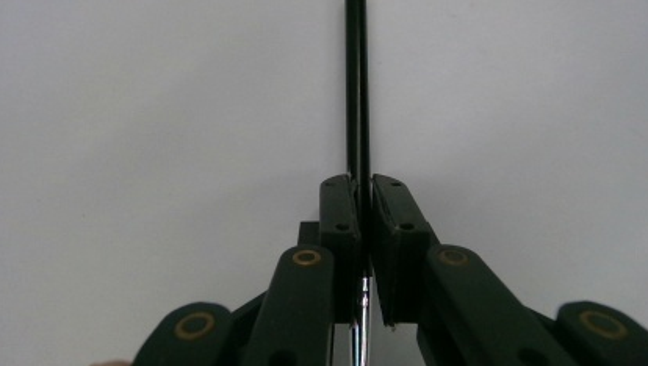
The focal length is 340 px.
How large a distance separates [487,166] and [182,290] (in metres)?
0.111

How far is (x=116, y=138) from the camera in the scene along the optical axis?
121mm

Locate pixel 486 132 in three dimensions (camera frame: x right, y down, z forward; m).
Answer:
(0.055, -0.017, 0.115)

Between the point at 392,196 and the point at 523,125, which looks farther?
the point at 523,125

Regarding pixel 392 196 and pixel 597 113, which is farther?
pixel 597 113

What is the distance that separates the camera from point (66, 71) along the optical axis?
0.125m

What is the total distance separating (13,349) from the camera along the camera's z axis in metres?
0.113

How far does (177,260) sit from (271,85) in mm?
69

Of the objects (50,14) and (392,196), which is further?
(50,14)

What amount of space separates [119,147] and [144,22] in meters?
0.048

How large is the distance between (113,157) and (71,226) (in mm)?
28

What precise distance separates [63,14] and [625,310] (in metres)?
0.221

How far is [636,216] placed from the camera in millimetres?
109

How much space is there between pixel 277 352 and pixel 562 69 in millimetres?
130

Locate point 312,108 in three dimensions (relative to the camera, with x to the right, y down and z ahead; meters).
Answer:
(-0.004, -0.026, 0.119)

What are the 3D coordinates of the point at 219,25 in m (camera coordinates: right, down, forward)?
(-0.038, -0.058, 0.125)

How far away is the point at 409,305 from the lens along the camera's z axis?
75 millimetres

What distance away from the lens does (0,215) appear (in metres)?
0.120

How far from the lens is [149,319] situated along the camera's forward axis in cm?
11.3

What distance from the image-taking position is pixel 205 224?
0.116 meters

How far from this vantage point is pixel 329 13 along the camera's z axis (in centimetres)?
12.3
